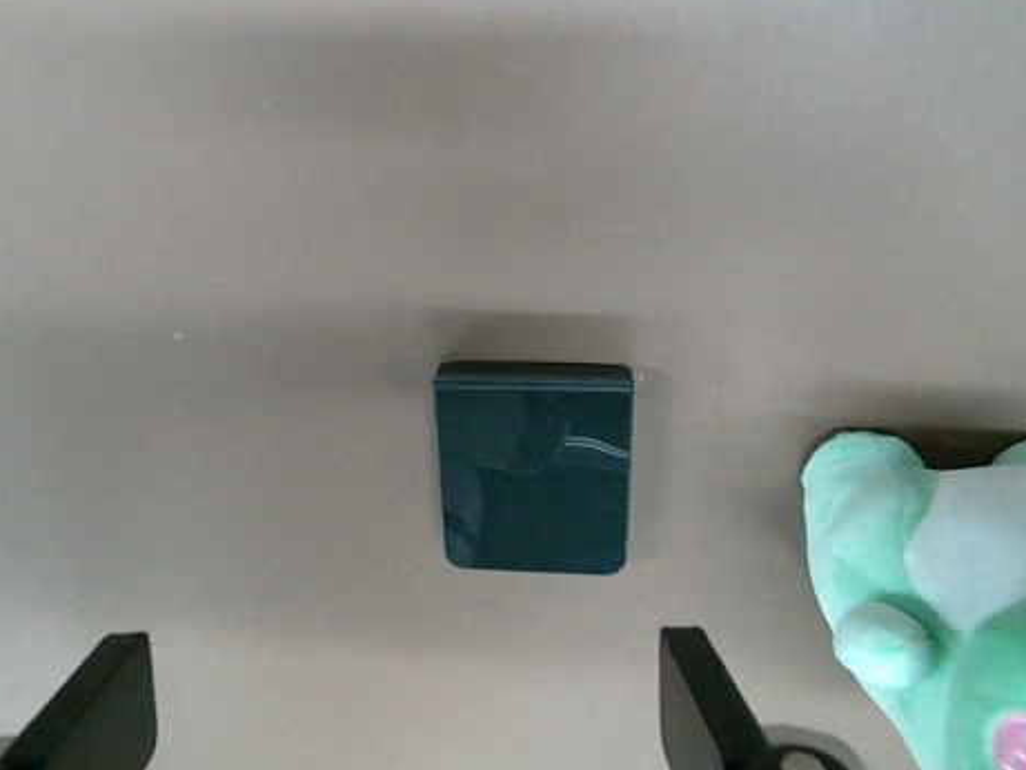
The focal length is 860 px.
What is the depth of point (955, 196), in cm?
27.1
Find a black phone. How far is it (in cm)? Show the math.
Location: (537, 497)
Edges: (440, 466), (631, 470)
Apparent size = √((631 − 440)² + (470 − 466)²) = 191 px
True size ≈ 7.0 cm
Depth = focal length × true size ÷ apparent size = 860 × 7.0 ÷ 191 = 31.5 cm
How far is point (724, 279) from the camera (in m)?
0.29
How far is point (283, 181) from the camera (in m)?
0.30
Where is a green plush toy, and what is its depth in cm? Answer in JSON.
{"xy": [991, 617], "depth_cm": 20.1}
